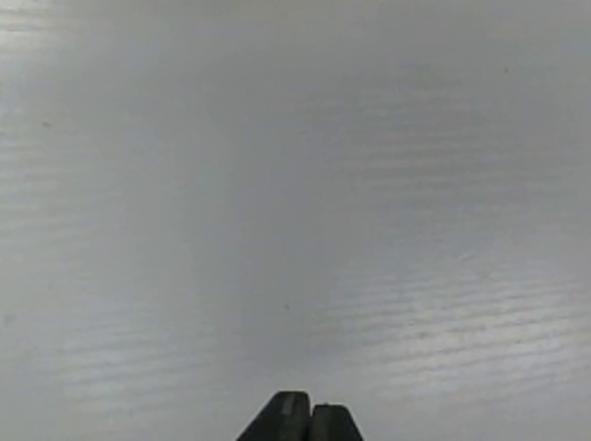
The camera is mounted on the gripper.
**Question:** What distance is the spot at (286, 272) from the camera at (centimeters)?
**Answer:** approx. 26.3 cm

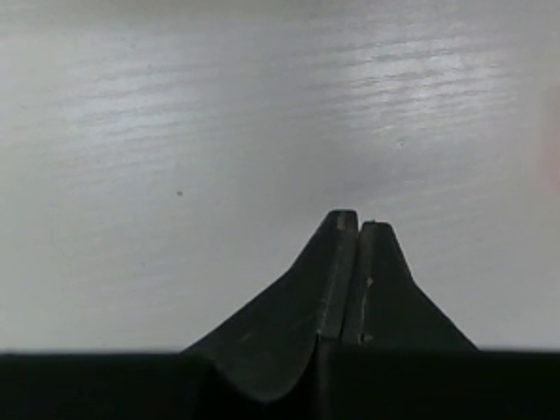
**Question:** What distance is the spot at (87, 232) from the camera at (centimeters)?
**Answer:** approx. 20.3 cm

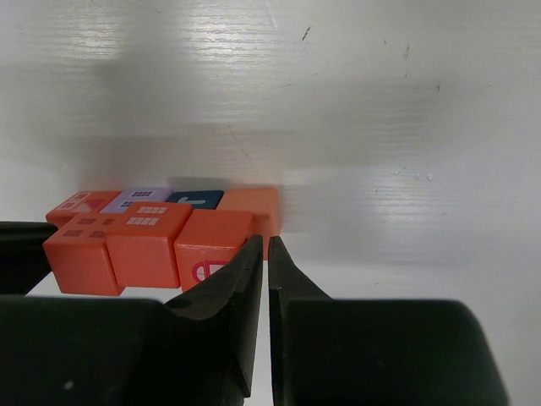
**Question:** What distance is the spot at (18, 199) from the camera at (centimeters)?
**Answer:** approx. 20.4 cm

